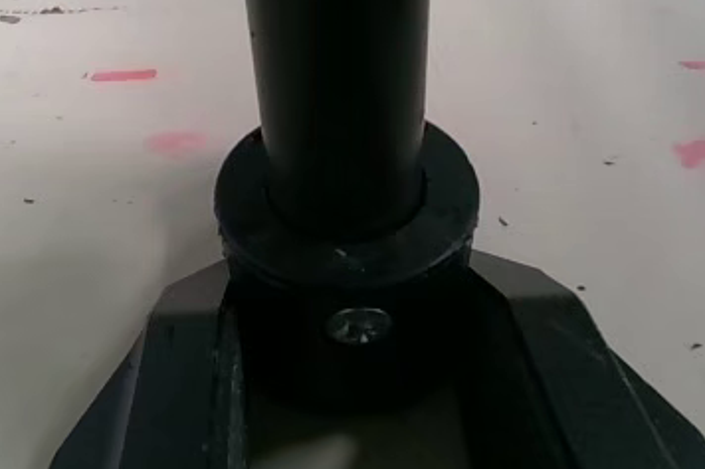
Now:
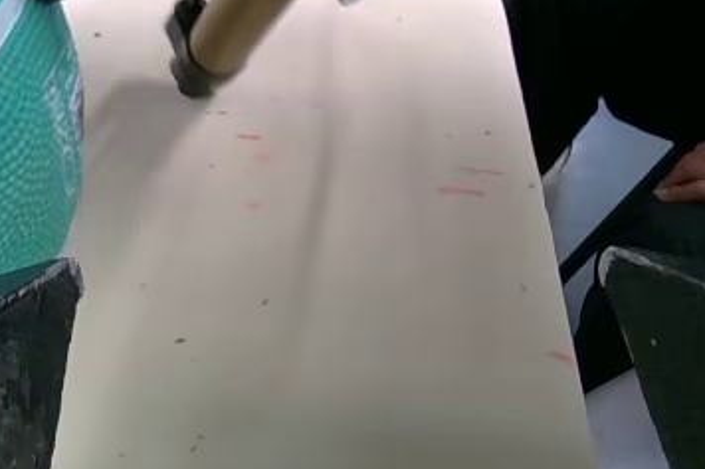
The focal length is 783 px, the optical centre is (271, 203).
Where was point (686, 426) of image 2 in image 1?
on the gripper
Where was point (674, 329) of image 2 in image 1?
on the gripper
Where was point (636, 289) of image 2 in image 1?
on the gripper
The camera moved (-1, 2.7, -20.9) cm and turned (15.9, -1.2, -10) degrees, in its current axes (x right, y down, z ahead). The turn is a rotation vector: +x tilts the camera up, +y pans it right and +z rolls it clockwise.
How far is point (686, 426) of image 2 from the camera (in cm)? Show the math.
Same point in image 1: it moves with the camera, so can't triangulate
Estimated depth ≈ 8.5 cm
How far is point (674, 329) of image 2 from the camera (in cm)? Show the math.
Same point in image 1: it moves with the camera, so can't triangulate
Estimated depth ≈ 8.8 cm
